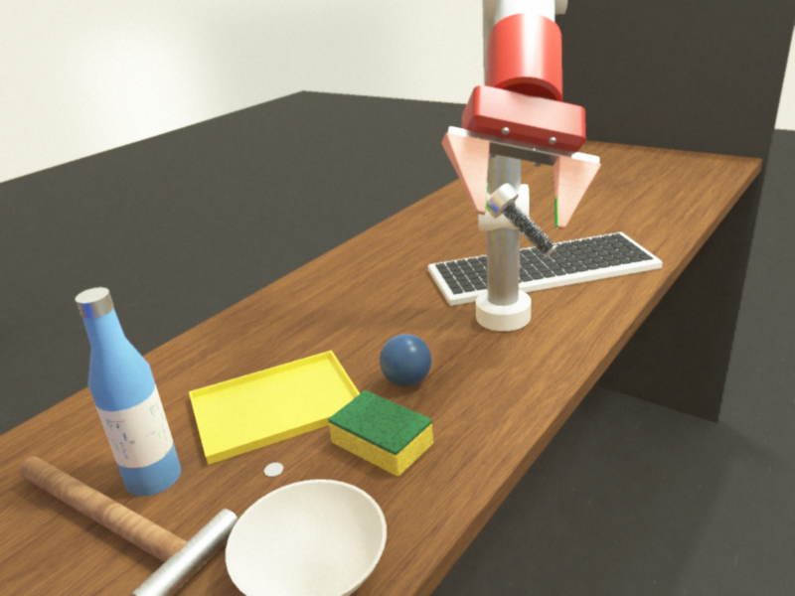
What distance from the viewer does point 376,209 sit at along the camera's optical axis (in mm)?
3558

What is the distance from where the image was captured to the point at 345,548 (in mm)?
630

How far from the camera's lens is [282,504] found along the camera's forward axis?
2.147ft

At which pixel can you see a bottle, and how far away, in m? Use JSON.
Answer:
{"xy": [127, 400], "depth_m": 0.662}

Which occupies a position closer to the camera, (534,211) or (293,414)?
(293,414)

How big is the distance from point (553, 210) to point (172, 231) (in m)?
2.630

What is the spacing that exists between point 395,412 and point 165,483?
26.1cm

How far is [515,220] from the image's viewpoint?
44.3 cm

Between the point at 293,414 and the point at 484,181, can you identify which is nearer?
the point at 484,181

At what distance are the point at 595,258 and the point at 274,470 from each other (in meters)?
0.640

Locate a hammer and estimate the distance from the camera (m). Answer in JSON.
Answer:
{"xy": [137, 528], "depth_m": 0.645}

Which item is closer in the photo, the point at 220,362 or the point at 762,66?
the point at 220,362

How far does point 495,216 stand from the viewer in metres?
0.447

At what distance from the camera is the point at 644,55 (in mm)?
1570

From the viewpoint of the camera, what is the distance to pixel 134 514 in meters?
0.665

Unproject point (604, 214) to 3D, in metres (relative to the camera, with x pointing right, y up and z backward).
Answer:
(0.405, 0.164, -1.303)

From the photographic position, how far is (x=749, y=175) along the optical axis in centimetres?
143.2

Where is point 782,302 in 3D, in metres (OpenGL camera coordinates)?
(1.391, -0.016, -2.406)

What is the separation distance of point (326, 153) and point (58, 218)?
1.725m
